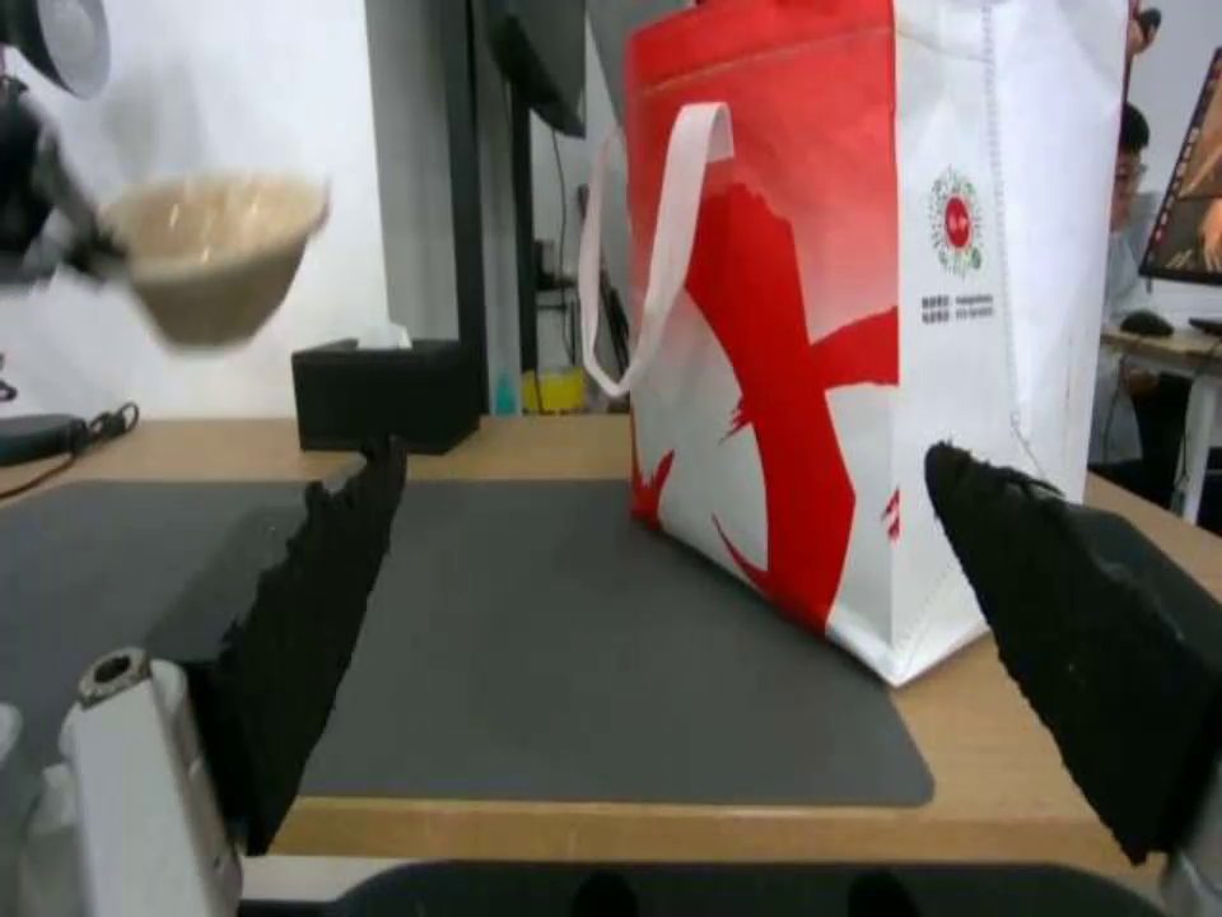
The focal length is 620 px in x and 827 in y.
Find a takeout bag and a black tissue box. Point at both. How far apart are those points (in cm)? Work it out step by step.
Takeout bag: at (872, 180), depth ≈ 32.1 cm
Black tissue box: at (418, 392), depth ≈ 74.2 cm
Difference in the image plane ≈ 37.5 cm
Depth difference = 74.2 - 32.1 = 42.1 cm
Total distance = √(difference in the image plane² + depth difference²) = √(37.5² + 42.1²) = 56.4 cm
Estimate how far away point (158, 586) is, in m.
0.480
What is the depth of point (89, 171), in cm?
90.8
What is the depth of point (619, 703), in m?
0.359
